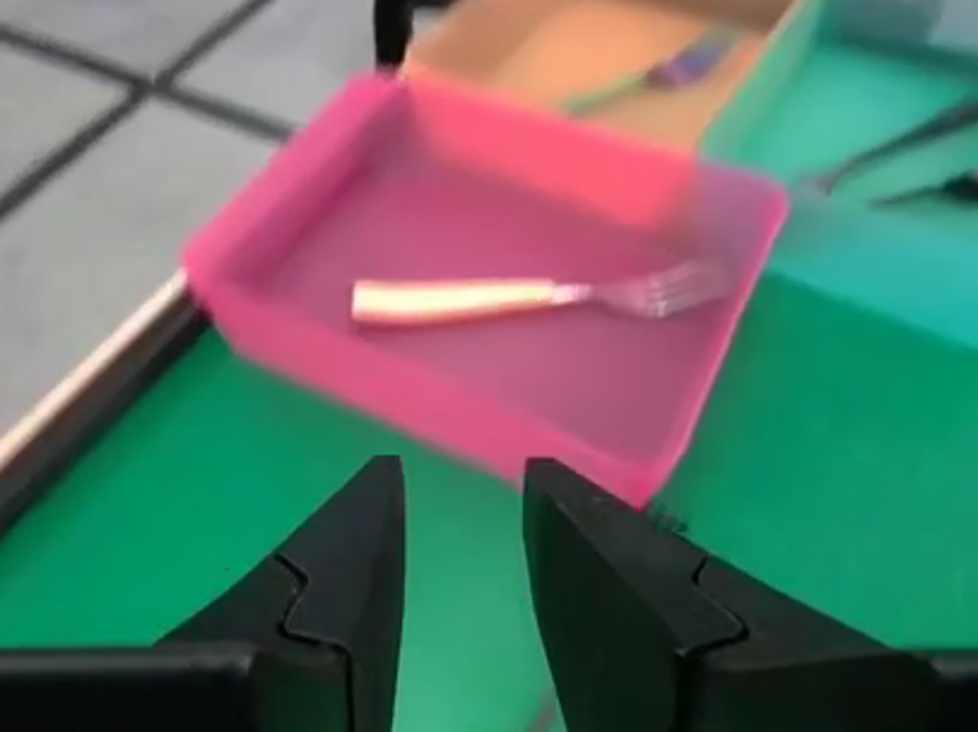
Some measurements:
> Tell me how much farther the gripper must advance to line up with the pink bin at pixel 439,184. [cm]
Estimated 41 cm.
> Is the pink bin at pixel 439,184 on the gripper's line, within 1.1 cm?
No
